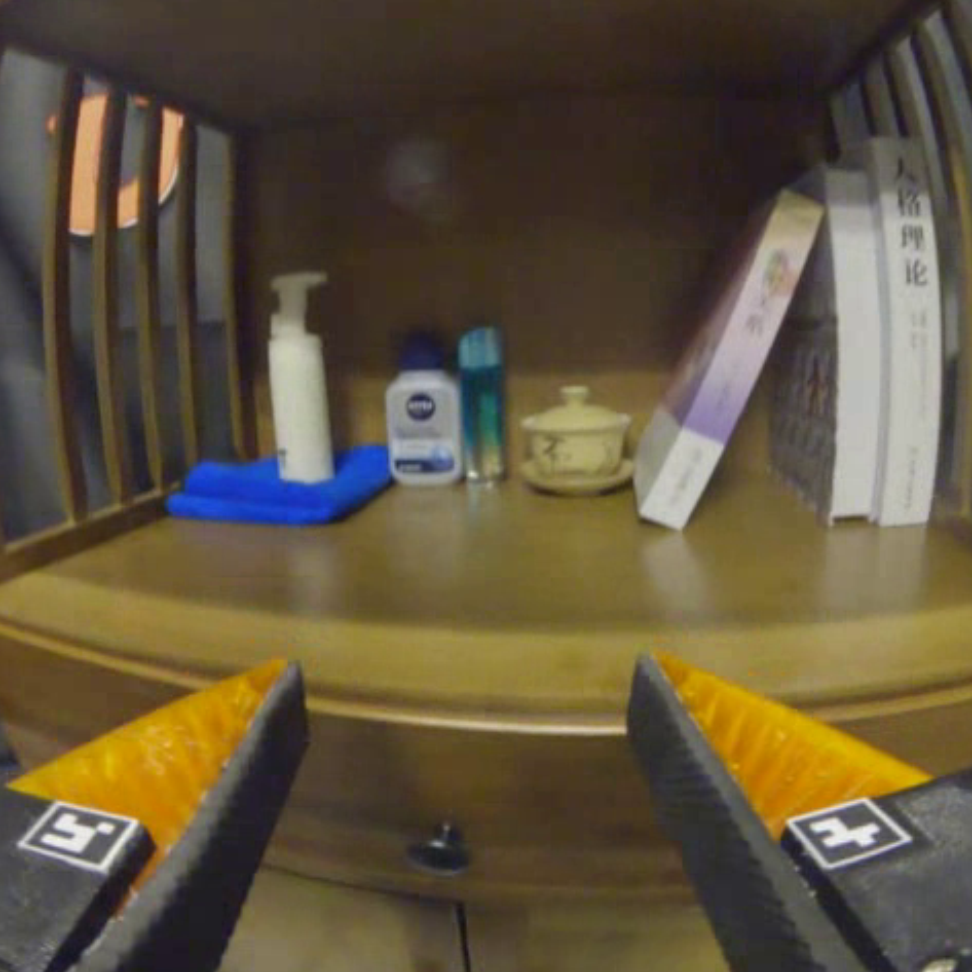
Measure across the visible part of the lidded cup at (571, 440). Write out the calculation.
True size ≈ 7.7 cm
Endpoints: (522, 440), (629, 440)
Apparent size = 629 - 522 = 107 px
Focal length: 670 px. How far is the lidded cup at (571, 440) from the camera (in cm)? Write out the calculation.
Distance from the camera = focal length * true size / apparent size = 670 * 7.7 / 107 = 48.2 cm
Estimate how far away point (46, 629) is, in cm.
26.1
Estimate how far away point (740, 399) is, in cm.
37.0
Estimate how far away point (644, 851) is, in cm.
19.7
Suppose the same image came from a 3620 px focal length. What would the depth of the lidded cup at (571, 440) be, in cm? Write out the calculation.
Distance from the camera = focal length * true size / apparent size = 3620 * 7.7 / 107 = 260.5 cm
